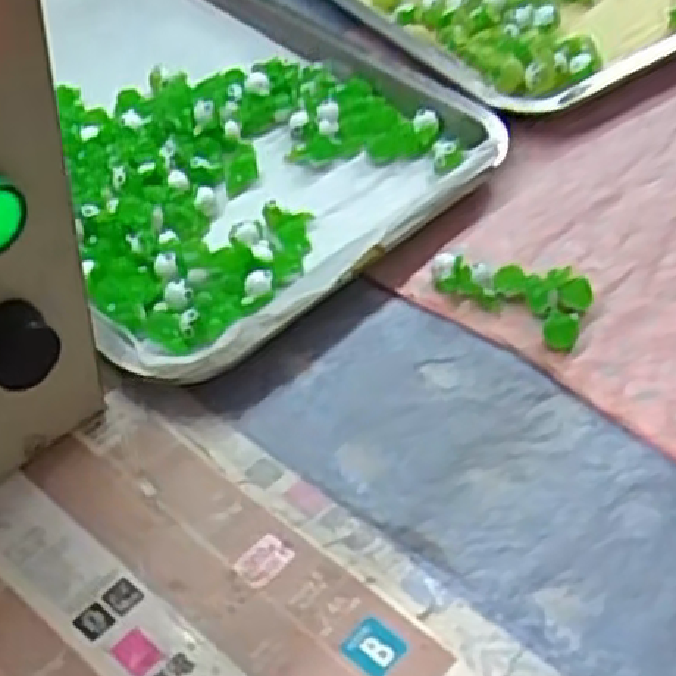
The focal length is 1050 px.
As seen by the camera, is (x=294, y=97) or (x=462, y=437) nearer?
(x=462, y=437)

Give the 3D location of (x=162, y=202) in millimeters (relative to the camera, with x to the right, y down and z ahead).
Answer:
(-90, -69, 531)

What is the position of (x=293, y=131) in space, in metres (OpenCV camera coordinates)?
(-0.025, -0.115, 0.587)

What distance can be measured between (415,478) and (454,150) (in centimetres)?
20.6

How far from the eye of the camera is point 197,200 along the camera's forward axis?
21.09 inches

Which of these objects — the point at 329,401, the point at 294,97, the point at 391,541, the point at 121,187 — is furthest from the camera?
the point at 294,97

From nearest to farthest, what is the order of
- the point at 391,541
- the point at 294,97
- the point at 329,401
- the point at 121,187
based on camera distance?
the point at 391,541 < the point at 329,401 < the point at 121,187 < the point at 294,97

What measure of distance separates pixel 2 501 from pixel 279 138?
263 mm

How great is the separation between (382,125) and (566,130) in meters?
0.106

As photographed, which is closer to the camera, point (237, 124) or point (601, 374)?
point (601, 374)

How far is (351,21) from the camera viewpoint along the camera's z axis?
0.660 m

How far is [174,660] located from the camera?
38.7 cm

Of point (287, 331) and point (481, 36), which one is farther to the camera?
point (481, 36)

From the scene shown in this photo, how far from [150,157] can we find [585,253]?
229mm

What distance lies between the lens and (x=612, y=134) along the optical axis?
61.0 centimetres

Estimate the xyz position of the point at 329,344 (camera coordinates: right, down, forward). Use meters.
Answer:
(-0.004, 0.003, 0.493)

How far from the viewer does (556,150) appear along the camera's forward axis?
59.4 centimetres

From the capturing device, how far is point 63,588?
407 mm

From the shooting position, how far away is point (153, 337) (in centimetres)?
47.5

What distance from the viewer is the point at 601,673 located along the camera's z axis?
0.395 metres

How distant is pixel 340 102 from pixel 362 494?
0.808 feet

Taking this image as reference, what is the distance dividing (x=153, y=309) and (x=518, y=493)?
7.32 inches

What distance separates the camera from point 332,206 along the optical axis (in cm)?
55.8
